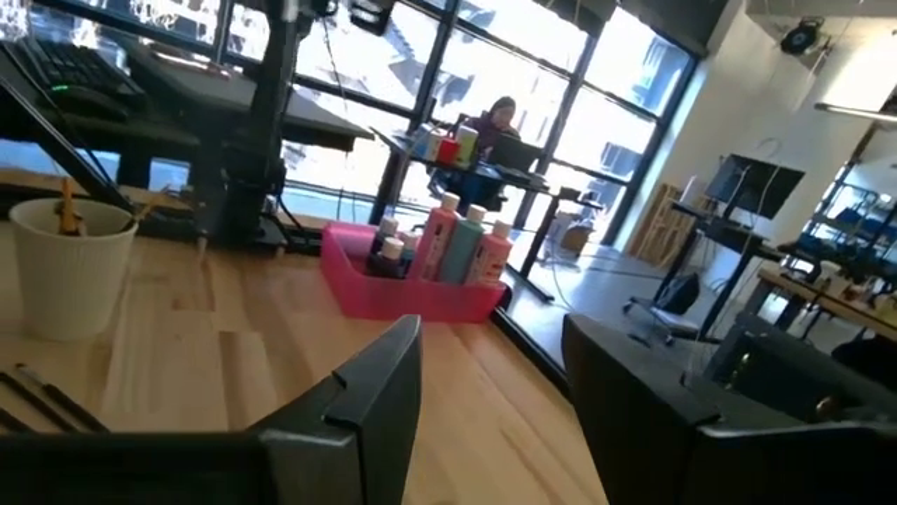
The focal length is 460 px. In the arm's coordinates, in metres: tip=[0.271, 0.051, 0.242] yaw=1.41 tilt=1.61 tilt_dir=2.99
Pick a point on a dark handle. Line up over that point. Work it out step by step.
Dark handle: pixel (14, 385)
Going straight down, the gripper lands: below the picture
Gap right in the picture ≈ -0.294 m
Gap up in the picture ≈ 0.199 m
Picture right, in the arm's axes = (cos(yaw), sin(yaw)) = (cos(1.41), sin(1.41)) = (0.160, 0.987)
Picture up, in the arm's axes = (-sin(yaw), cos(yaw)) = (-0.987, 0.160)
Move = gap right × picture right + gap up × picture up = -0.294 × (0.160, 0.987) + 0.199 × (-0.987, 0.160) = (-0.243, -0.258) m
Target = tip + move = (0.271, 0.051) + (-0.243, -0.258) = (0.028, -0.207) m
Distance to move = √((-0.243)² + (-0.258)²) = 0.354 m
Already lined up (within 0.02 m)? 0.354 ≥ 0.02, so no
